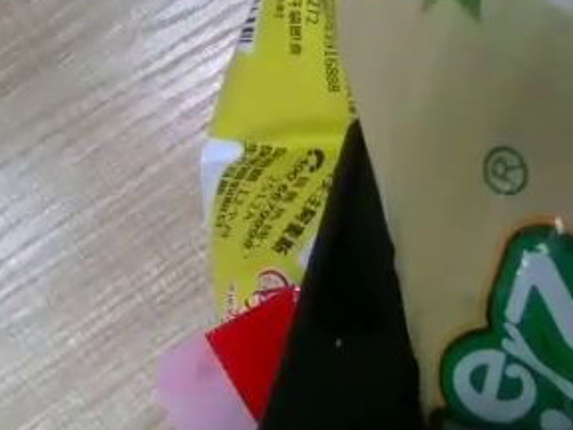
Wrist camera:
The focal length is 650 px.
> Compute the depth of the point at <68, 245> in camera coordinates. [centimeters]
About 18 centimetres.
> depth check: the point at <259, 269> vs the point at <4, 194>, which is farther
The point at <4, 194>.
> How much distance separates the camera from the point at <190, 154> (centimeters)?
About 18 centimetres.
